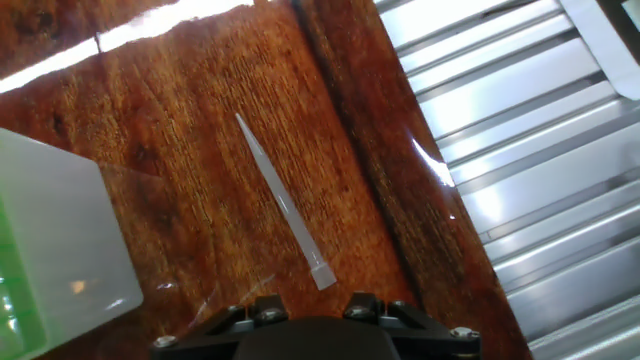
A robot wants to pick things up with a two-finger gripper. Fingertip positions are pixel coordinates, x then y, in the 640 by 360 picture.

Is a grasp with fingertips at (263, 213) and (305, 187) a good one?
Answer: Yes

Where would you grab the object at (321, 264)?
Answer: [[264, 209], [302, 188]]

